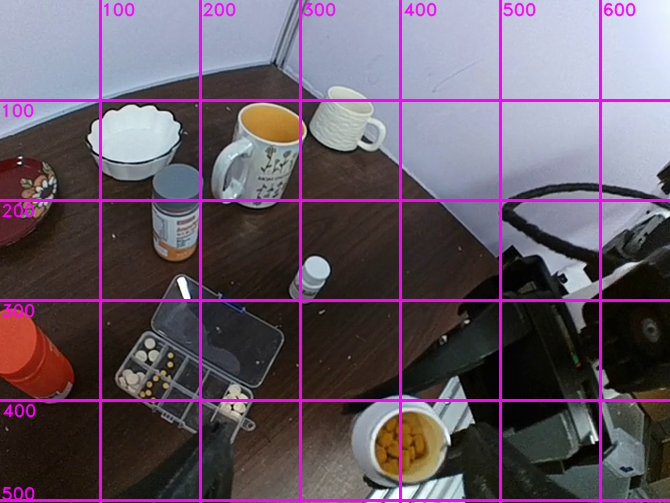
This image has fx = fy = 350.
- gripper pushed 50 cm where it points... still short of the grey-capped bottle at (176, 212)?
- no
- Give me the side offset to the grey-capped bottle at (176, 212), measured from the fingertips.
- Laterally, the grey-capped bottle at (176, 212) lies away from the gripper tips by 16.7 cm to the left.
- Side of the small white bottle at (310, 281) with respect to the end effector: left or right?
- Measured against the claw, the small white bottle at (310, 281) lies left.
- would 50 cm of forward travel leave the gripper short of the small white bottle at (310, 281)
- no
